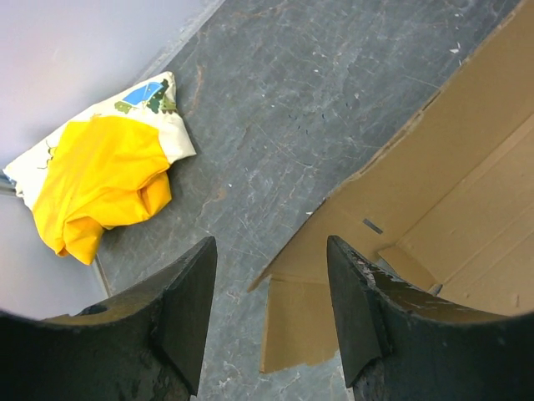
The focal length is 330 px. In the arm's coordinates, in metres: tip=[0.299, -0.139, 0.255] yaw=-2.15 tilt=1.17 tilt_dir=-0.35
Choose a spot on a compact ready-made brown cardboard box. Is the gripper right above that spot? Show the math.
Compact ready-made brown cardboard box: at (438, 208)
Going straight down, the gripper lands at: (370, 261)
Offset right in the image ≈ 0.071 m
Offset up in the image ≈ 0.052 m
Image right, in the arm's axes = (cos(yaw), sin(yaw)) = (cos(-2.15), sin(-2.15)) = (-0.547, -0.837)
Image up, in the arm's axes = (-sin(yaw), cos(yaw)) = (0.837, -0.547)
Move = offset right × image right + offset up × image up = 0.071 × (-0.547, -0.837) + 0.052 × (0.837, -0.547) = (0.005, -0.088) m
Target = tip + move = (0.299, -0.139) + (0.005, -0.088) = (0.304, -0.227) m
Distance to move = √(0.005² + (-0.088)²) = 0.088 m
Lined up (within 0.02 m)? 0.088 ≥ 0.02, so no
